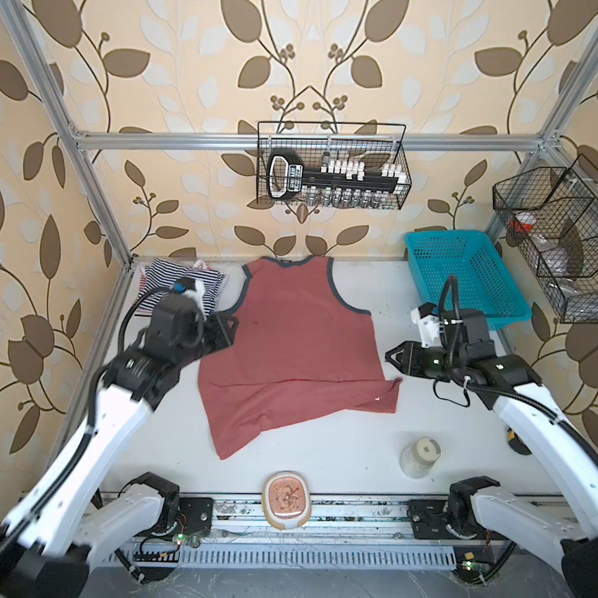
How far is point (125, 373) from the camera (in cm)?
49.6
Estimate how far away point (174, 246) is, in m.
1.233
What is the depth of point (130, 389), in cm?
47.7
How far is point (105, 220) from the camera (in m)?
1.105
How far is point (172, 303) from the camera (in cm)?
53.0
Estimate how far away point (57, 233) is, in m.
0.909
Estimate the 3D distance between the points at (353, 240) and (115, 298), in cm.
79.9
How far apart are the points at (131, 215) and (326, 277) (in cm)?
64.0
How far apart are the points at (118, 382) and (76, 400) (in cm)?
60.6
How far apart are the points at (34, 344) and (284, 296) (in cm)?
64.2
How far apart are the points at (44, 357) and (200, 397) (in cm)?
37.4
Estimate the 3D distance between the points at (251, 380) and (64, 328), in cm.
49.9
